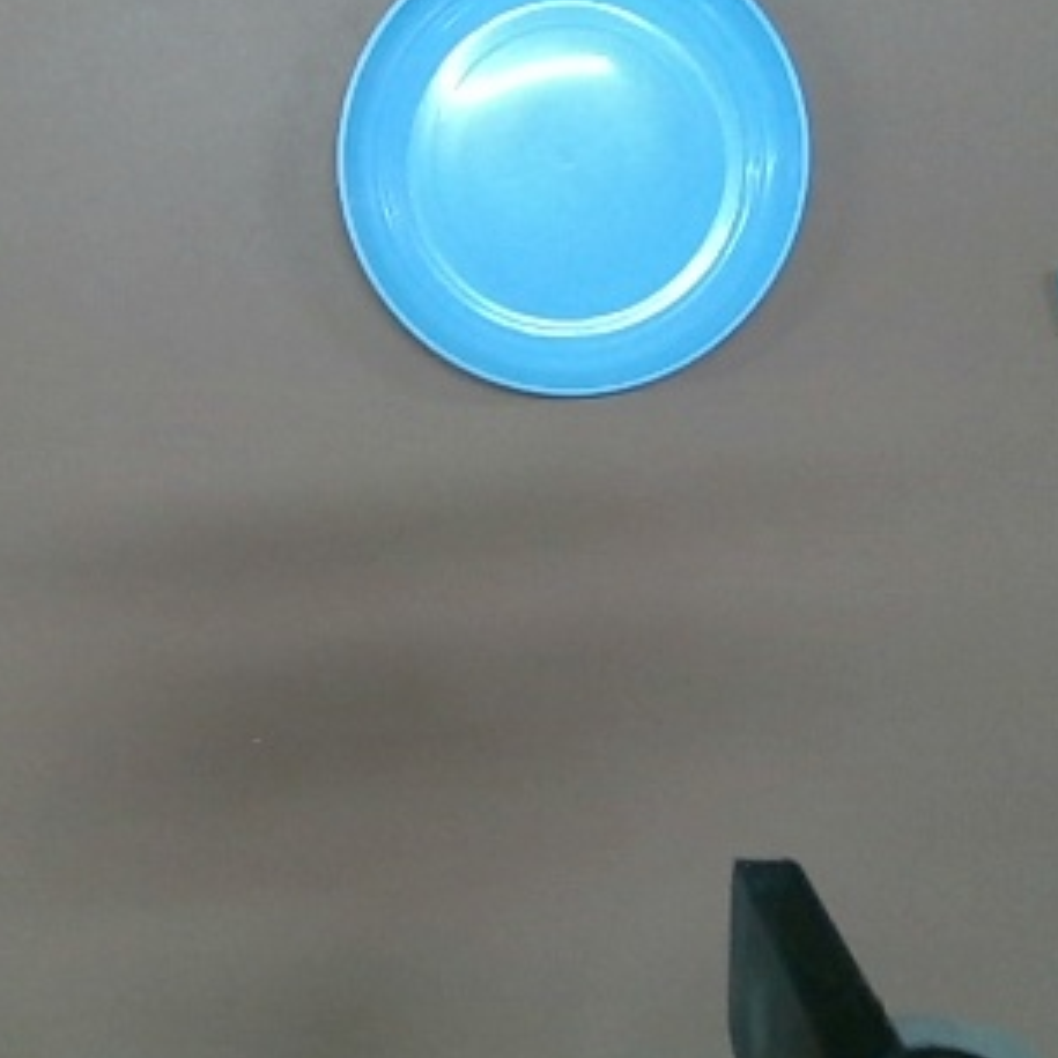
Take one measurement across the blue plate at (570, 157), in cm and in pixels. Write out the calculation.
True size ≈ 19.6 cm
Opposite edges: (341, 157), (806, 157)
Size in the image = 806 − 341 = 465 px
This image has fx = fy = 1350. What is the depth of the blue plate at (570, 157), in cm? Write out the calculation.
Depth = focal length × true size / size in the image = 1350 × 19.6 / 465 = 56.9 cm
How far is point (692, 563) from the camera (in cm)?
61.0
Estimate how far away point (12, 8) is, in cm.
57.2
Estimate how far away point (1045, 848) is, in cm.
63.2
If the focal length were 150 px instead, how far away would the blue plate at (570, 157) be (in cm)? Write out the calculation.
Depth = focal length × true size / size in the image = 150 × 19.6 / 465 = 6.3 cm
